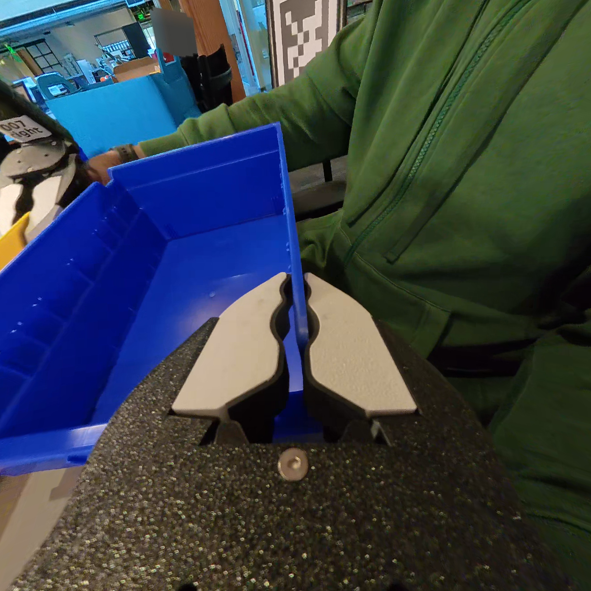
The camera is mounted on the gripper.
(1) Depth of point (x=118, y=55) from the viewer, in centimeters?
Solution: 459.9 cm
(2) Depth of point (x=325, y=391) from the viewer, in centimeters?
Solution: 6.8 cm
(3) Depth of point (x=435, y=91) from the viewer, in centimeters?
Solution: 23.6 cm
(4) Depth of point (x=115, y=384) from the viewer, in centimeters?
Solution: 21.8 cm
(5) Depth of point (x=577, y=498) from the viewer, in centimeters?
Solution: 17.0 cm
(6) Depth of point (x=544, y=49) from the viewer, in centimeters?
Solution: 17.4 cm
